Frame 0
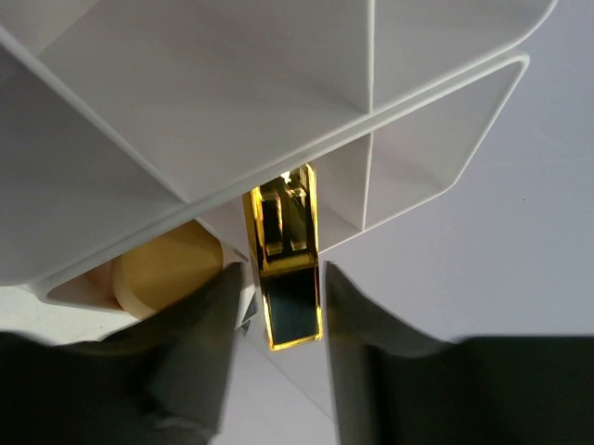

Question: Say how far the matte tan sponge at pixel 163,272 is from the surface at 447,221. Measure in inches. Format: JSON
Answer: {"answer_in": 11.2}

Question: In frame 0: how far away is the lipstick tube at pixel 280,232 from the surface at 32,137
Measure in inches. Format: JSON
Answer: {"answer_in": 3.3}

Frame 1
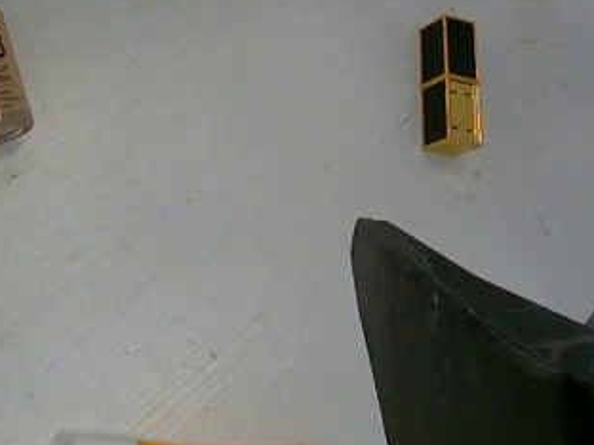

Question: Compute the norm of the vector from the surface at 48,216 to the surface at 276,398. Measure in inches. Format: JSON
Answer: {"answer_in": 5.3}

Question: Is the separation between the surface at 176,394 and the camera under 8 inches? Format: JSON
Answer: {"answer": false}

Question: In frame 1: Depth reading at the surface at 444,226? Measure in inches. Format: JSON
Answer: {"answer_in": 16.7}

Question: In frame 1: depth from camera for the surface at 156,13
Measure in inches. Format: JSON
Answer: {"answer_in": 14.1}

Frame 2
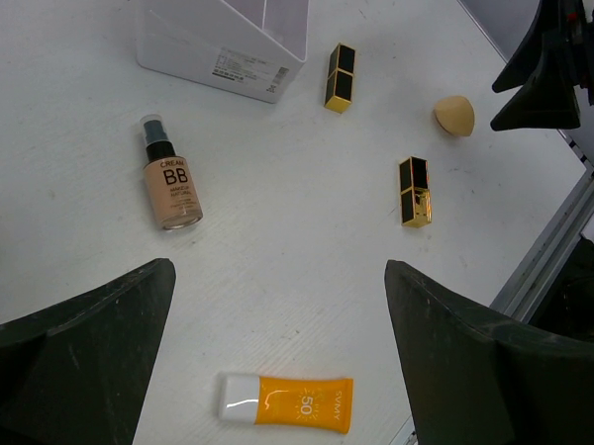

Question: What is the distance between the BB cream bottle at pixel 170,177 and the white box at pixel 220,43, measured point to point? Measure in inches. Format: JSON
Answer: {"answer_in": 4.8}

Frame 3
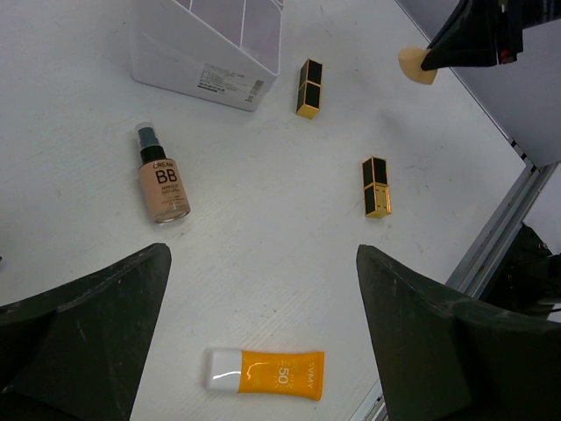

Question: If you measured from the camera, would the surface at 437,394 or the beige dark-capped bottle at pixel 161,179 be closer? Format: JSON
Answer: {"answer": "surface at 437,394"}

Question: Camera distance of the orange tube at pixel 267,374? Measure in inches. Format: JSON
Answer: {"answer_in": 12.2}

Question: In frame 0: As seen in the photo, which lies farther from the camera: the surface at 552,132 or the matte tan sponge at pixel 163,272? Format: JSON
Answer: {"answer": "surface at 552,132"}

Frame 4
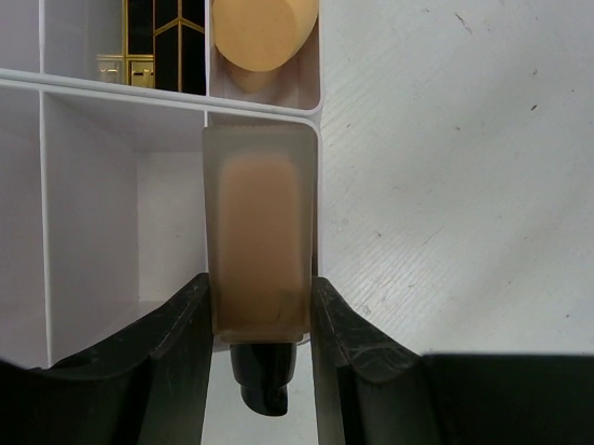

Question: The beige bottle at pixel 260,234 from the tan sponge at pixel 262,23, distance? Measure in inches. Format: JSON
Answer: {"answer_in": 3.7}

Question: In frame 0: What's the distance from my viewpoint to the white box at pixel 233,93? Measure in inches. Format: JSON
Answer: {"answer_in": 4.1}

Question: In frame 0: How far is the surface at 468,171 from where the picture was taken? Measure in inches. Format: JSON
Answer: {"answer_in": 12.5}

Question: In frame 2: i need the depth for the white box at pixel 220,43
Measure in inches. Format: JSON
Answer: {"answer_in": 12.7}

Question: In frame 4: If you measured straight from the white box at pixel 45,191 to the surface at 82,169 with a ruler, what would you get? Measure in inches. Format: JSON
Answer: {"answer_in": 1.1}

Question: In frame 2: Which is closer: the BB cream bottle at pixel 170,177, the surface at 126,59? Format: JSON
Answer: {"answer": "BB cream bottle at pixel 170,177"}

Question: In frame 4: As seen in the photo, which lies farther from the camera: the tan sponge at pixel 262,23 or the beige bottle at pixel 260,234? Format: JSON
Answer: {"answer": "tan sponge"}

